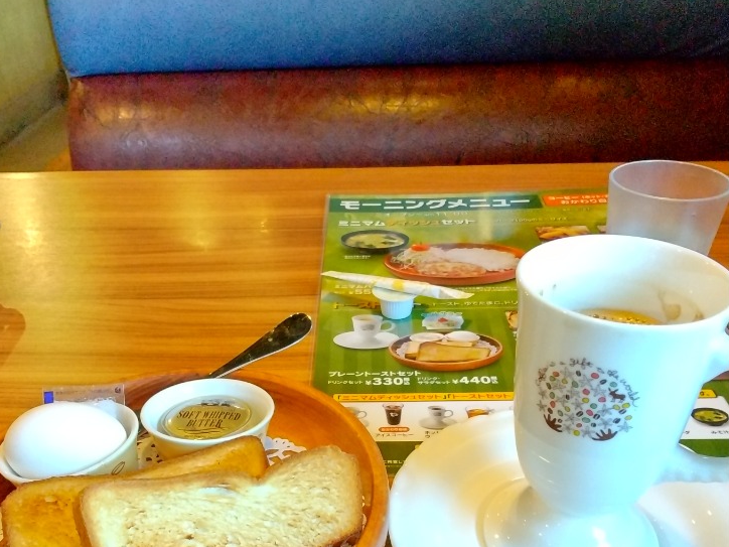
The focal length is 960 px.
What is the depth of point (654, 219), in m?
0.589
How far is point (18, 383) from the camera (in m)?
0.565
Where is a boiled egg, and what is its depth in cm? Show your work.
Pixel: (60, 439)
Edge pixels: (3, 450), (123, 427)
Apparent size = √((123 − 3)² + (450 − 427)²) = 122 px
True size ≈ 5.7 cm
Depth = focal length × true size ÷ apparent size = 960 × 5.7 ÷ 122 = 44.9 cm
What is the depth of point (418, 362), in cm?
56.3
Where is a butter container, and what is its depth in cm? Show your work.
Pixel: (204, 414)
Edge pixels: (143, 425), (274, 402)
Apparent size = √((274 − 143)² + (425 − 402)²) = 133 px
True size ≈ 6.7 cm
Depth = focal length × true size ÷ apparent size = 960 × 6.7 ÷ 133 = 48.4 cm
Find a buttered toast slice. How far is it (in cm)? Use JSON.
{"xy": [205, 542], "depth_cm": 39.1}
